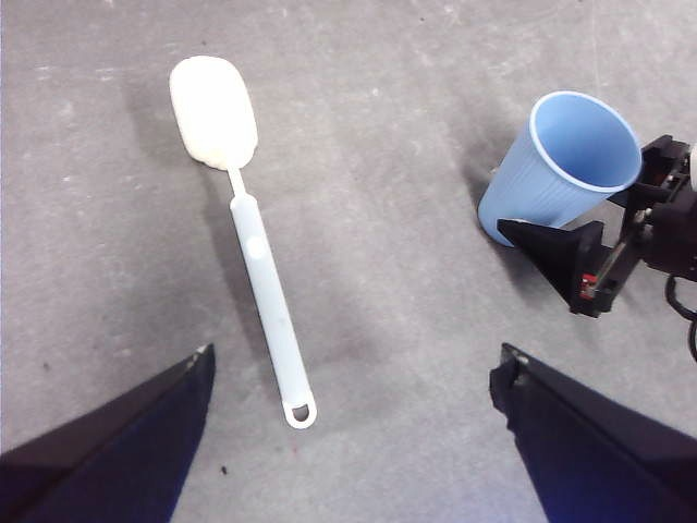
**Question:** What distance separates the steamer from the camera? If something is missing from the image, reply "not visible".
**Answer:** not visible

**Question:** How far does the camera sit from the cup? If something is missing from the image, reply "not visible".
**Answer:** 0.386 m

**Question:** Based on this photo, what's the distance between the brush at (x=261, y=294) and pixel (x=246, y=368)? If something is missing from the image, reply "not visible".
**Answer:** 0.049 m

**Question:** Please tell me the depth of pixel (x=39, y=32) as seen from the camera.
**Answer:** 0.407 m

